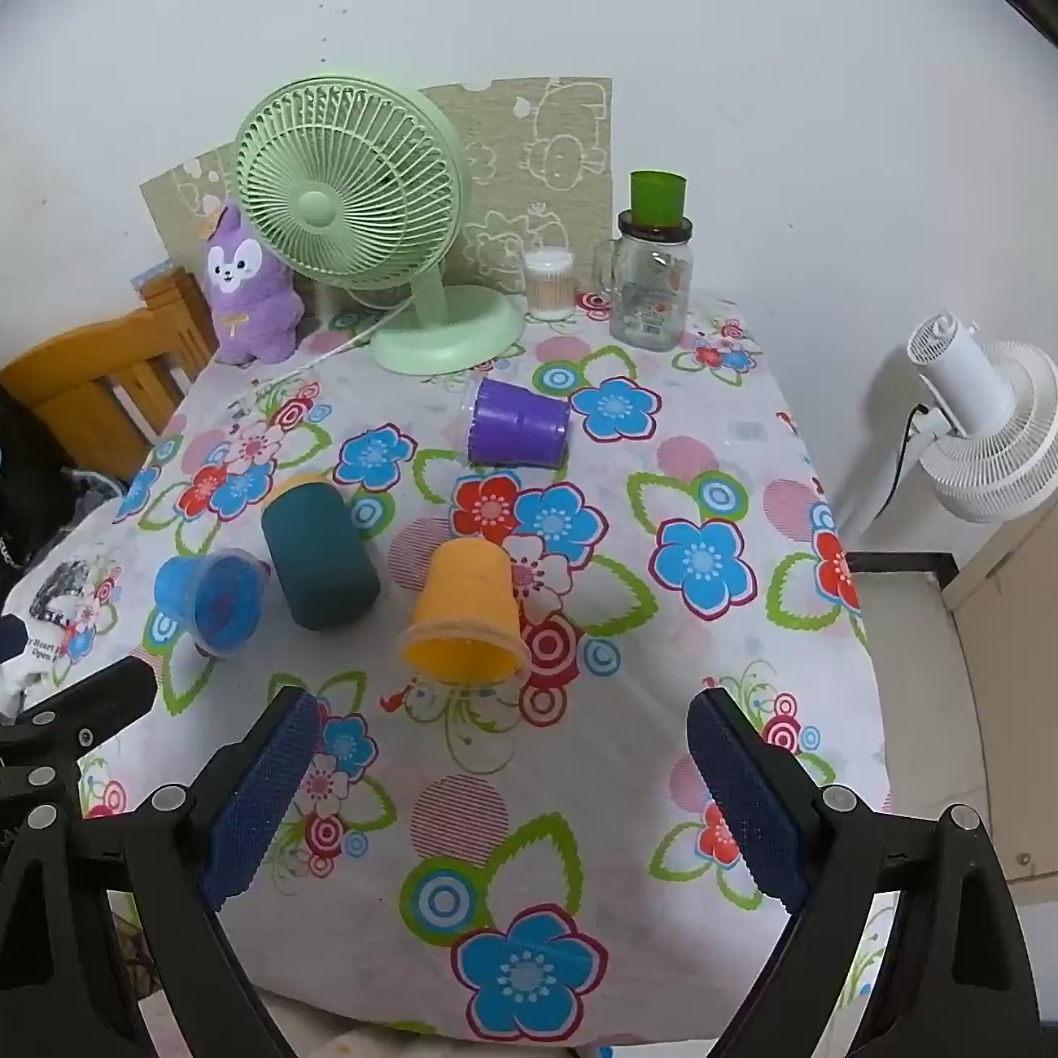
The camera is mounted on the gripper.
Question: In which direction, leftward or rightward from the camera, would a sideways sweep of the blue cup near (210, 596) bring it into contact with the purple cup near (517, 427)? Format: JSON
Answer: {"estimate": "rightward"}

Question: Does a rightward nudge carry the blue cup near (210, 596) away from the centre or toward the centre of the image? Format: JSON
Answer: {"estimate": "toward the centre"}

